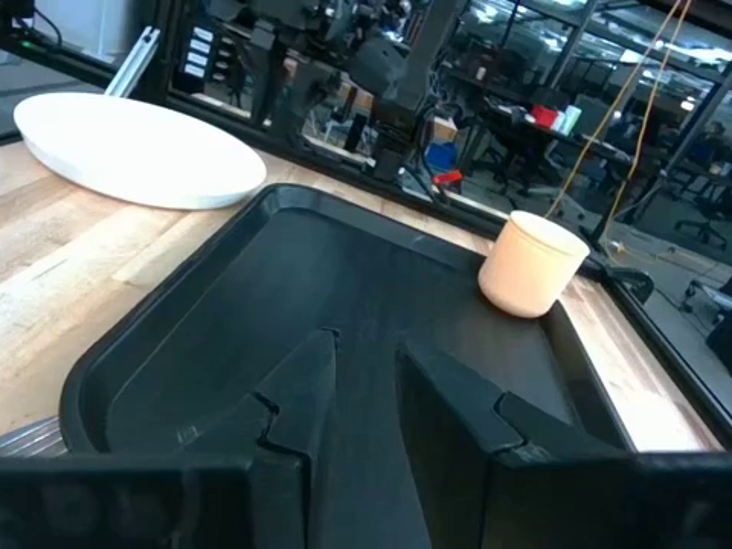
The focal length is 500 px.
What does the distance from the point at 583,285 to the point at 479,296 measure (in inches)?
10.30

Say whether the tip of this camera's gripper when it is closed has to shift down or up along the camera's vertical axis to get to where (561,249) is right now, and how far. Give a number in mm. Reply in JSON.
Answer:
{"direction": "up", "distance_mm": 44}

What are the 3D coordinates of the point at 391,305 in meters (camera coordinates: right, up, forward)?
(0.022, -0.028, 0.452)

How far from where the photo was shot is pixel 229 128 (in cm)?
73.3

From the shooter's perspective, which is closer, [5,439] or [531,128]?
[5,439]

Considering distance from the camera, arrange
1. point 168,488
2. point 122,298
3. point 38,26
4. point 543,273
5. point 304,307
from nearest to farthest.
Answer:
1. point 168,488
2. point 122,298
3. point 304,307
4. point 543,273
5. point 38,26

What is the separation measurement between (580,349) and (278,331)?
27.1 centimetres

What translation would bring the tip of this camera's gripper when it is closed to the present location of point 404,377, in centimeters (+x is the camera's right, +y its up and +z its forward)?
(0.5, -0.1, -1.4)

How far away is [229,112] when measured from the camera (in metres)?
0.754

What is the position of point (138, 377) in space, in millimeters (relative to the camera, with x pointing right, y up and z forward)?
(-131, -59, 274)

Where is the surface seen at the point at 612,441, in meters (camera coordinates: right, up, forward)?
(0.172, -0.117, 0.359)

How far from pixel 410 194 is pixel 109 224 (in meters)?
0.452

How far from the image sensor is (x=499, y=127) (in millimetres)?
3329

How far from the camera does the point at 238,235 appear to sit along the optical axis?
0.433m

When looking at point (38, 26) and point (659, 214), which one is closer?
point (38, 26)

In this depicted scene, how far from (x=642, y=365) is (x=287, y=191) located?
43.5 centimetres

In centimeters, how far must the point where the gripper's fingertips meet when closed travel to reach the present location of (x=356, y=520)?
17.6

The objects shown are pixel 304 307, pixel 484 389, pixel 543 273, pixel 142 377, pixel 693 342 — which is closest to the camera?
pixel 484 389

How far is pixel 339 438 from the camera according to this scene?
29.2 centimetres

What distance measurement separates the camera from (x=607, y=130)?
127.47 inches

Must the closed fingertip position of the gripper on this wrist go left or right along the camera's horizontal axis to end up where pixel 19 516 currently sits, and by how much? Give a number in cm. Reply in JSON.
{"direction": "left", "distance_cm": 2.7}

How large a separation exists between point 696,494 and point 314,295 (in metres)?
0.391

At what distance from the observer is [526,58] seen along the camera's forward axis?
3.146 meters

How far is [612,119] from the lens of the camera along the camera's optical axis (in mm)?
3172

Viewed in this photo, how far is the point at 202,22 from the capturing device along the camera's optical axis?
701mm

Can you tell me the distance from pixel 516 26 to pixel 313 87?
10.079ft

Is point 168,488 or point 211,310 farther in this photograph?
point 211,310
